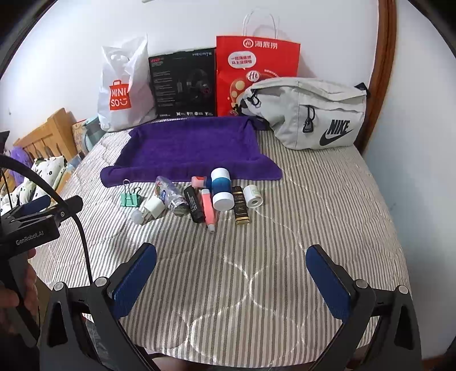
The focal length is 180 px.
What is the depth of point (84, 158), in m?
0.429
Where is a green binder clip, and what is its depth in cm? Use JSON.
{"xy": [128, 199], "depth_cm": 30.5}
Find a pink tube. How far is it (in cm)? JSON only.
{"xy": [209, 215], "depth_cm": 28.5}
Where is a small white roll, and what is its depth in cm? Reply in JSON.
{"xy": [254, 200], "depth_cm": 29.3}
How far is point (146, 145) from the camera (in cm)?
43.2
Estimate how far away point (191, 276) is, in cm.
22.9
